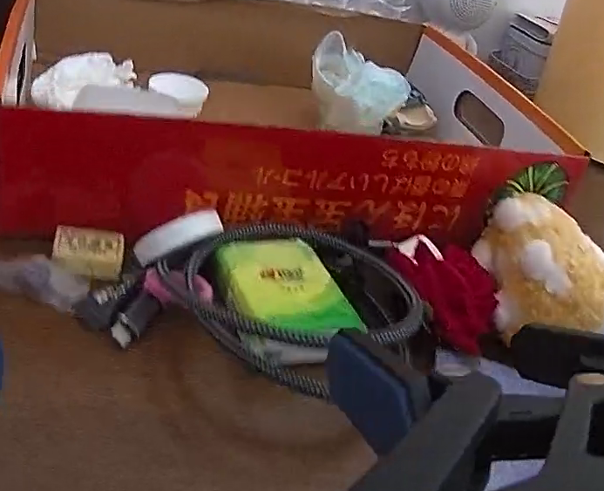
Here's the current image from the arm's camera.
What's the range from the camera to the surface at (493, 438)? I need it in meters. Around 0.097 meters.
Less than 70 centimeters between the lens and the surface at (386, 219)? Yes.
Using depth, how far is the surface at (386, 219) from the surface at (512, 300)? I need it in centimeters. Approximately 8.2 centimeters.
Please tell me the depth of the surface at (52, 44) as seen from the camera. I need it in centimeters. 44.9 centimeters or so.
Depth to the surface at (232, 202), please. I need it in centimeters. Roughly 31.0 centimeters.
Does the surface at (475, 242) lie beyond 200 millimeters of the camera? Yes.
